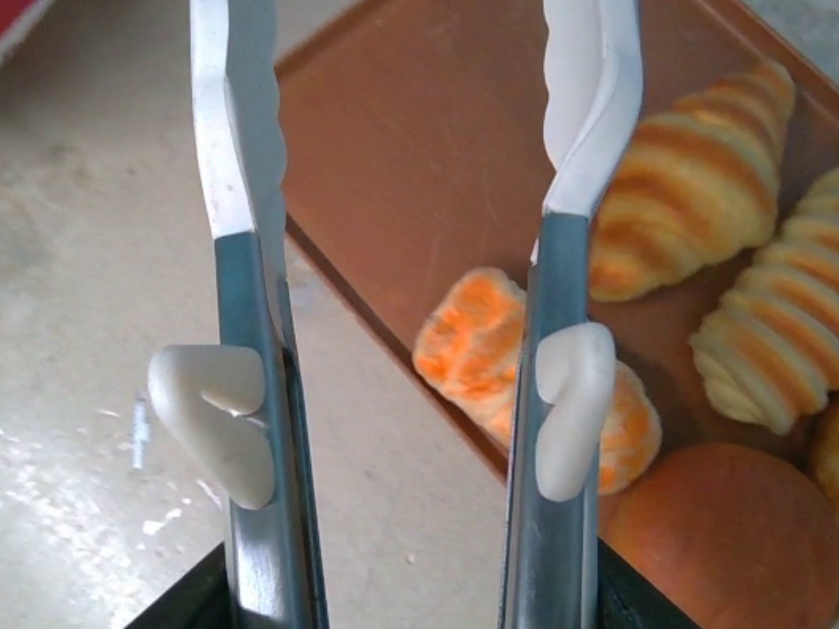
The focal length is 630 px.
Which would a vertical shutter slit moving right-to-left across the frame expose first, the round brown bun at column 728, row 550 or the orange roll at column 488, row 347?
the round brown bun
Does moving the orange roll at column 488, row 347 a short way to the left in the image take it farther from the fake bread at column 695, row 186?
yes
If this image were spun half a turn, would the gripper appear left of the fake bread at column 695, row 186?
no
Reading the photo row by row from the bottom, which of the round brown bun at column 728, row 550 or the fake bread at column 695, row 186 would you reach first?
the round brown bun
